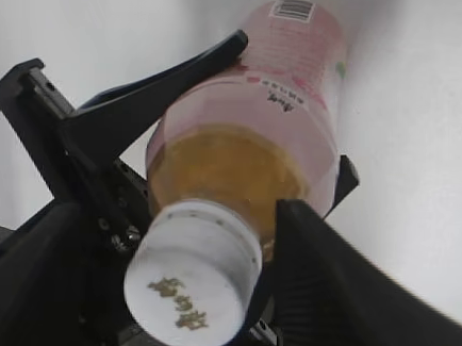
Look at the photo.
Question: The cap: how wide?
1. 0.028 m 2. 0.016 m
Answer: 1

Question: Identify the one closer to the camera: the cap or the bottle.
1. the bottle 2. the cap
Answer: 2

